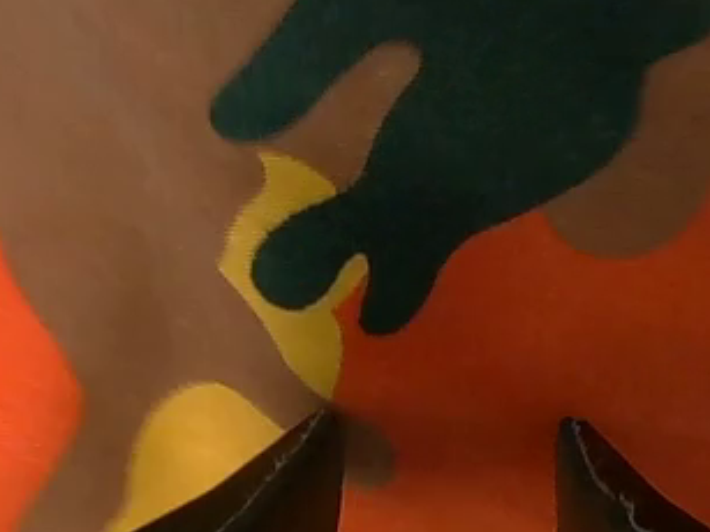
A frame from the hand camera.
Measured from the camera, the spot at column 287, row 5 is 123 millimetres away.
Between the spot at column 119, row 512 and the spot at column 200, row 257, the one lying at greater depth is the spot at column 119, row 512.
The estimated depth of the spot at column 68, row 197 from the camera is 138 millimetres.
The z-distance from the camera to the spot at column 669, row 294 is 129 millimetres.
